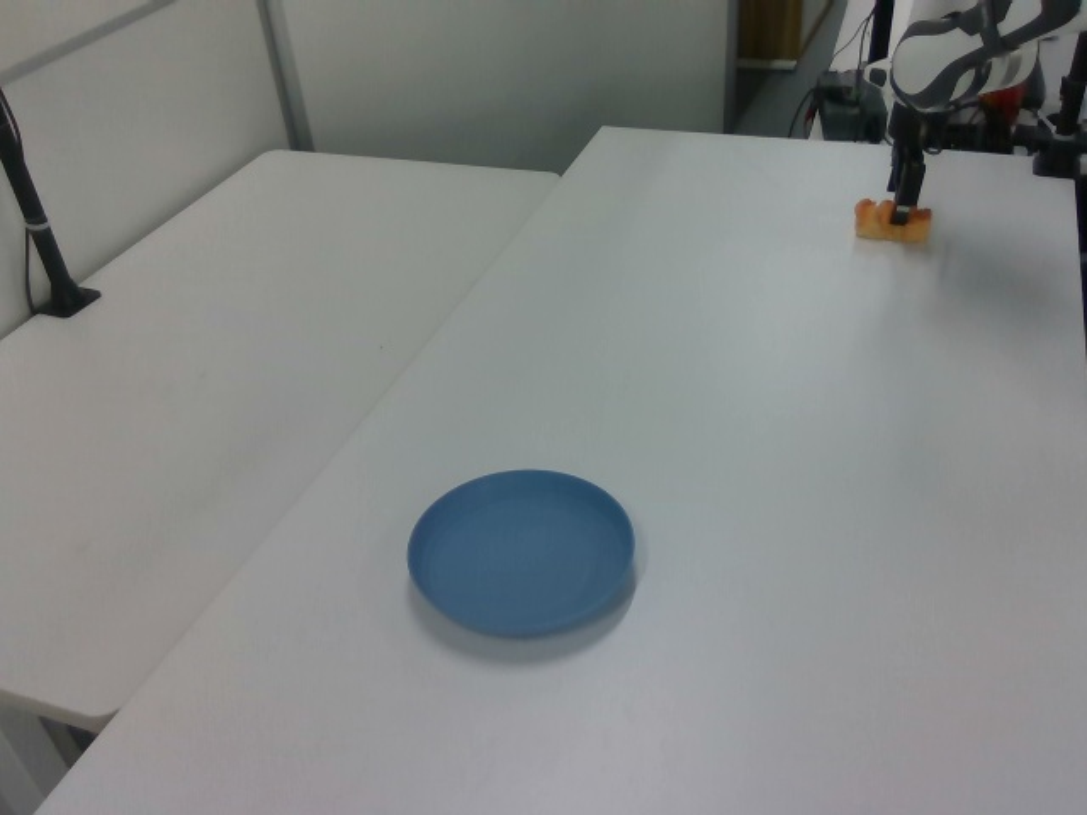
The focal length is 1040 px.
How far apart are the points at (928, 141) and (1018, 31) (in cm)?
30.1
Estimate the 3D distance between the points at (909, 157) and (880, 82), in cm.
11.0
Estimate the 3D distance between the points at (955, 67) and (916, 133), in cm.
21.7
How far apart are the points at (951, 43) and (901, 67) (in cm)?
7.3
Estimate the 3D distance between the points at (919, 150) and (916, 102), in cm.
17.2
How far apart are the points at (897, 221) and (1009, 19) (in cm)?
39.2
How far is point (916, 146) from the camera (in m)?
1.420
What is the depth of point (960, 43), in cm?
117.8
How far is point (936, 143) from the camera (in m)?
1.422
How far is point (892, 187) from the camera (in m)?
1.554
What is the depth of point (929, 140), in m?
1.414
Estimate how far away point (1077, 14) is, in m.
1.072
